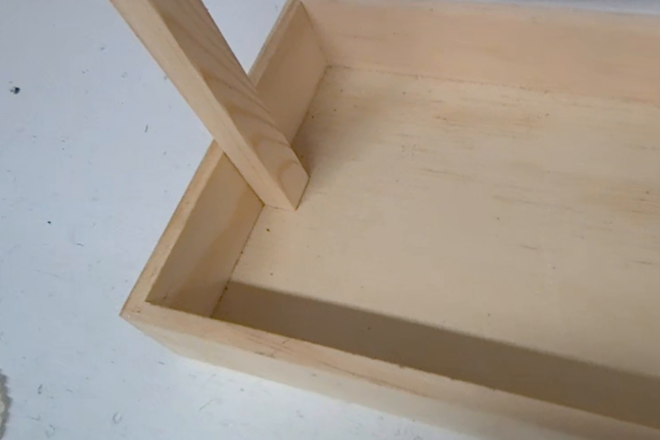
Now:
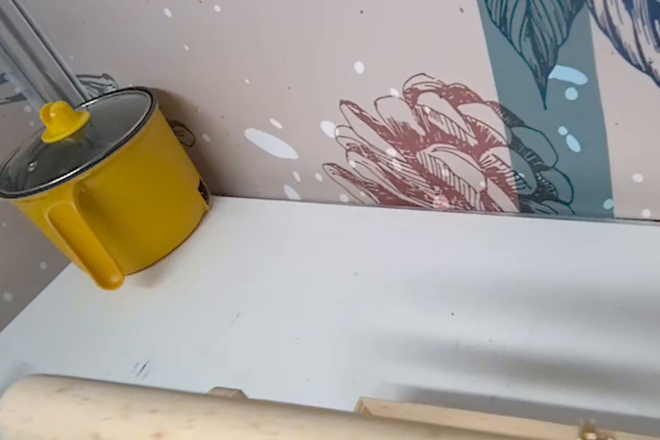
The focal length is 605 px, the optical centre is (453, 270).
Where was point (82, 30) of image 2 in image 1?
out of view
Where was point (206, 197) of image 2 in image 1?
out of view
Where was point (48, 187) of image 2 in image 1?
out of view
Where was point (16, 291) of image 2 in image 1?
out of view
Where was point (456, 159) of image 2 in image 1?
out of view
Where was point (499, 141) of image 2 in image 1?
out of view
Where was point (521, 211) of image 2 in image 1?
out of view
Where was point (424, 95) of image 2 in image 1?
out of view
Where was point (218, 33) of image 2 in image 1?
out of view
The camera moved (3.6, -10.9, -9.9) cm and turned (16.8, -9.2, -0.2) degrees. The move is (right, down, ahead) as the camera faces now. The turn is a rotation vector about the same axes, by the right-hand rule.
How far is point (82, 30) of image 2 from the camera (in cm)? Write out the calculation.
Match in image 1: out of view, so can't triangulate
Depth ≈ 64.8 cm
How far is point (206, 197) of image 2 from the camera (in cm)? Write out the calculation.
Match in image 1: out of view, so can't triangulate
Depth ≈ 69.3 cm
